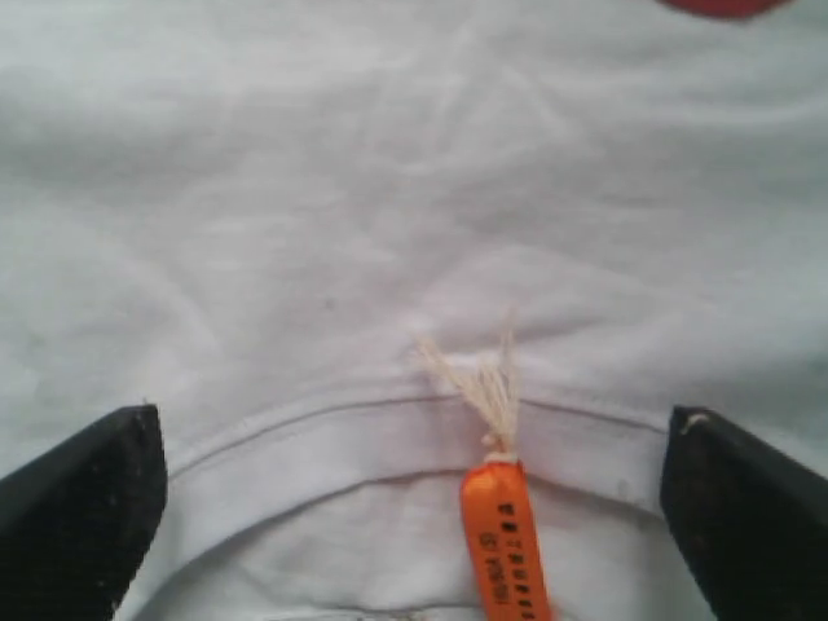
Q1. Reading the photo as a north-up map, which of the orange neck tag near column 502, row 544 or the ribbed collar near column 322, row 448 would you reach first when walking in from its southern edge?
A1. the orange neck tag

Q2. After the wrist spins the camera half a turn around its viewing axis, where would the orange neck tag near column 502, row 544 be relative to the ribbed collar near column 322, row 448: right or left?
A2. left

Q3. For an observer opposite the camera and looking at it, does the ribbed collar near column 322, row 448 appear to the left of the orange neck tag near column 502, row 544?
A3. no

